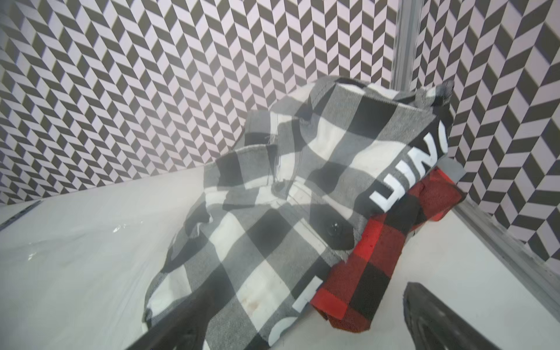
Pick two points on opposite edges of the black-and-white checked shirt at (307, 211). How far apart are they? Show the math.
Physical size ≈ 16.8 cm
Endpoints: (237, 148), (350, 250)
Apparent size = √((350 − 237)² + (250 − 148)²) = 152 px
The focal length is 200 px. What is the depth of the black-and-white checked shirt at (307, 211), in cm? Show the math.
Distance from the camera = focal length × physical size / apparent size = 200 × 16.8 / 152 = 22.1 cm
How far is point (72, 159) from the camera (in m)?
0.458
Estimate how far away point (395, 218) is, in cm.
19.2
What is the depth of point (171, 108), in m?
0.434
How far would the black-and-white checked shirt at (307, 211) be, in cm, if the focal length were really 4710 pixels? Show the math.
Distance from the camera = focal length × physical size / apparent size = 4710 × 16.8 / 152 = 520.6 cm
